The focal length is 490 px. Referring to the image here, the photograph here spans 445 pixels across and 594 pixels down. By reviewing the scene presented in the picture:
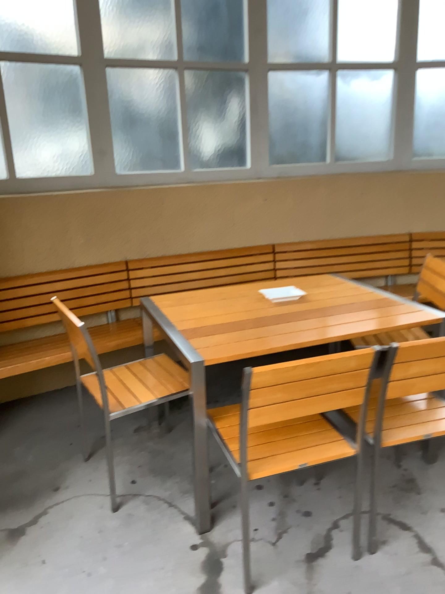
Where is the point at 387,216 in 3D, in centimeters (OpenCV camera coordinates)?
(126, -57, 374)

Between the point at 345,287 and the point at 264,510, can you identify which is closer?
the point at 264,510

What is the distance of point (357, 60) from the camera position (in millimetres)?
3566

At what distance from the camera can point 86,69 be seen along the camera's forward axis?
300cm

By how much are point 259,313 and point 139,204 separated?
4.55 ft

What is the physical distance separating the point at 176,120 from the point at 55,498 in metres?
2.43

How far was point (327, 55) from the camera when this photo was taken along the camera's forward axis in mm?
3514

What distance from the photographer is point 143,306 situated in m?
2.26

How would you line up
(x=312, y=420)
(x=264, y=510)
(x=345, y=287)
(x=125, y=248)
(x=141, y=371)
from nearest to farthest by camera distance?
1. (x=312, y=420)
2. (x=264, y=510)
3. (x=141, y=371)
4. (x=345, y=287)
5. (x=125, y=248)

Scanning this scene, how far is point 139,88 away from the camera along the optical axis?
10.5ft

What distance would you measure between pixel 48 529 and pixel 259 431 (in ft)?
3.15

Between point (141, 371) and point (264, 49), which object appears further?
point (264, 49)

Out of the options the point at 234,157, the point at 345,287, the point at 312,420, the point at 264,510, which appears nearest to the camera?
the point at 312,420

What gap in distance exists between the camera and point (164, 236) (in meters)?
3.32

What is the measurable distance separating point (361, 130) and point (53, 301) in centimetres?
272

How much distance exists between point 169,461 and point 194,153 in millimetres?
2102

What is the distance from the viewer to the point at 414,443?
7.80 ft

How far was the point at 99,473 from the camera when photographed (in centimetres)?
229

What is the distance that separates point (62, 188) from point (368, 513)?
7.82ft

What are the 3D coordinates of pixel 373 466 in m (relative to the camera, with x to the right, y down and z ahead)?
(0.56, 0.65, 1.83)

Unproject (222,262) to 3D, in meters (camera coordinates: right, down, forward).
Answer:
(0.01, -0.20, 3.43)

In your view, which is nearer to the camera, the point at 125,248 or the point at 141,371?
the point at 141,371

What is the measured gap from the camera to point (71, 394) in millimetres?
3088
